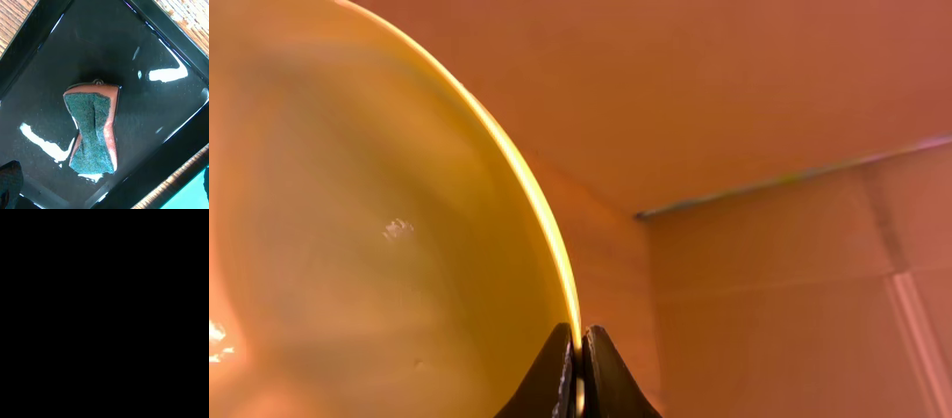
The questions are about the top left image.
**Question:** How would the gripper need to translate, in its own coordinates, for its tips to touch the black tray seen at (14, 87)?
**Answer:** left: 104 mm, then up: 2 mm, then forward: 115 mm

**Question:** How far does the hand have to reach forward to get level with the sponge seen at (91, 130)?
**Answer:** 79 mm

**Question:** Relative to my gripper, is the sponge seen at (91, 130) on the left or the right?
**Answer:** left

